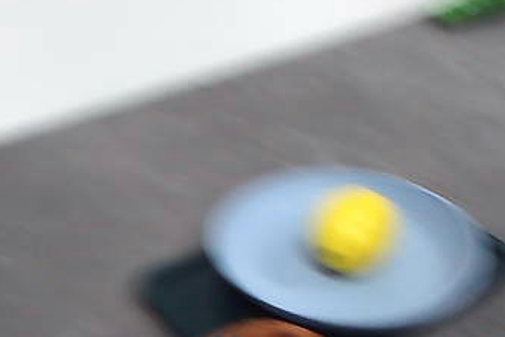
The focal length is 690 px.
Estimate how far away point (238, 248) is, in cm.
55.7
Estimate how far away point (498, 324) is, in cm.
49.3
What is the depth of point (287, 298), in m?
0.514
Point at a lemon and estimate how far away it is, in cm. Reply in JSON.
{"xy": [355, 222], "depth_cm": 51.1}
